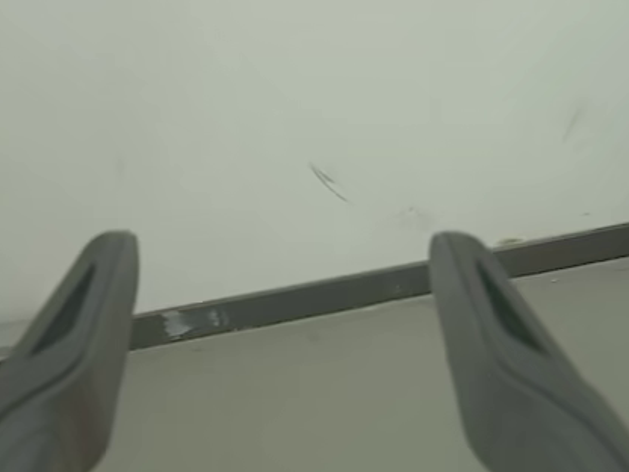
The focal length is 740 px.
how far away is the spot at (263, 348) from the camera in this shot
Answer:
33.7 inches
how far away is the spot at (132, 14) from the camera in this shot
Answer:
27.0 inches
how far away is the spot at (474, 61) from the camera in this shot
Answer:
29.1 inches
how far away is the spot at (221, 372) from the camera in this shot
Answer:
33.0 inches
